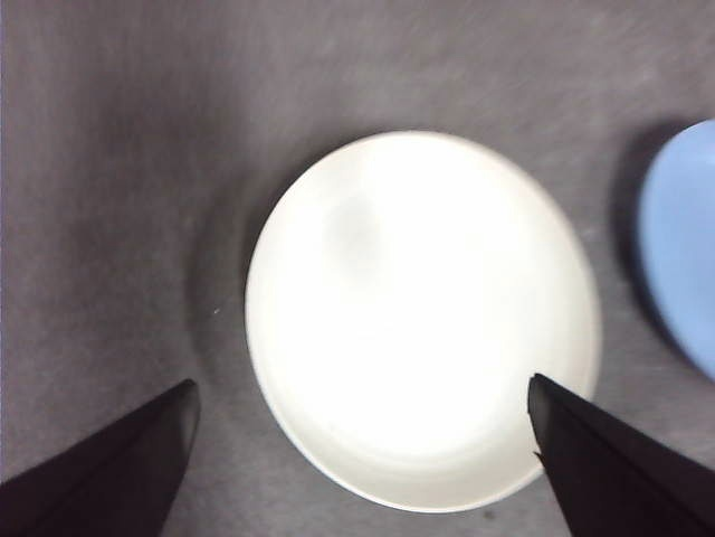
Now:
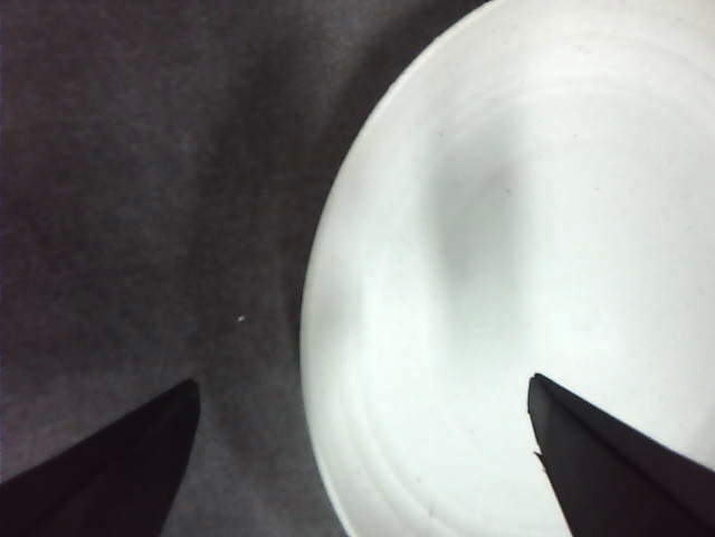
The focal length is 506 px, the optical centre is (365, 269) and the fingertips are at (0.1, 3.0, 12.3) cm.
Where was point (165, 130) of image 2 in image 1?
[178, 215]
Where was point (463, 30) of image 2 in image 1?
[337, 156]
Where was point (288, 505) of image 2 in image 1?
[244, 422]
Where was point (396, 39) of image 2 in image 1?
[300, 165]
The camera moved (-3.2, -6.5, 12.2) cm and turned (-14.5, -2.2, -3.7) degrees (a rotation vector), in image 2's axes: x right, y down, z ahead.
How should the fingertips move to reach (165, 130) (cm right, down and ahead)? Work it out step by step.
Same point in image 1: (178, 215)
Lens distortion: small
With the camera's turn undone = (178, 215) rotated by (14.5, 2.2, 3.7) degrees = (197, 68)
Disparity in y = 68 - 130 = -62 px
Pixels from centre = 68 - 269 = -201 px
Depth = (focal length * move down - pixels from centre * move ahead) / disparity = (506 * (-6.5) - (-201) * 12.2) / (-62) = (-3289 - (-2452.2)) / (-62) = -836.8 / (-62) = 13.5 cm
Right of the camera = (x - centre x) * depth / focal length = (165 - 365) * 13.5 / 506 = -5.3 cm
Down from the camera = (y - centre y) * depth / focal length = (130 - 269) * 13.5 / 506 = -3.7 cm
Offset = (right, down, depth) - fingertips = (-5.3, -3.7, 13.5) - (0.1, 3.0, 12.3) = (-5.4, -6.7, 1.2) cm
Between the fingers? no
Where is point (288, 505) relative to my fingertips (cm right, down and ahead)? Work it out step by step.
Same point in image 1: (244, 422)
Lens distortion: small
With the camera's turn undone = (244, 422) rotated by (14.5, 2.2, 3.7) degrees = (264, 282)
Disparity in y = 282 - 505 = -223 px
Pixels from centre = 282 - 269 = 13 px
Depth = (focal length * move down - pixels from centre * move ahead) / disparity = (506 * (-6.5) - 13 * 12.2) / (-223) = (-3289 - 158.6) / (-223) = -3447.6 / (-223) = 15.5 cm
Right of the camera = (x - centre x) * depth / focal length = (288 - 365) * 15.5 / 506 = -2.4 cm
Down from the camera = (y - centre y) * depth / focal length = (505 - 269) * 15.5 / 506 = 7.2 cm
Offset = (right, down, depth) - fingertips = (-2.4, 7.2, 15.5) - (0.1, 3.0, 12.3) = (-2.5, 4.2, 3.2) cm
Between the fingers? no
